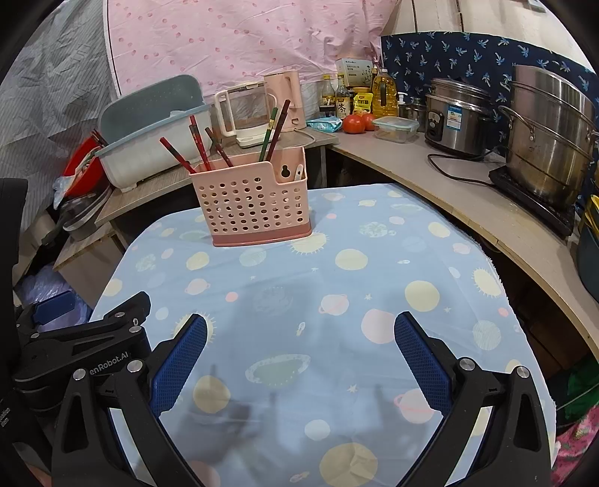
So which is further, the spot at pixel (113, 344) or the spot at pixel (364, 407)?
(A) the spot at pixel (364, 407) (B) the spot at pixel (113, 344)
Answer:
(A)
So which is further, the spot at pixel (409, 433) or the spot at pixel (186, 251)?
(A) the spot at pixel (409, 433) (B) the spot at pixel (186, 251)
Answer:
(B)
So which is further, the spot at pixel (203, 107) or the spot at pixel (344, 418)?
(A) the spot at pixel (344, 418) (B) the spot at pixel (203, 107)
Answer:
(B)
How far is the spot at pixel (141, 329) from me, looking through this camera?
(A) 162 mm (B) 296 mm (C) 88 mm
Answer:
(C)
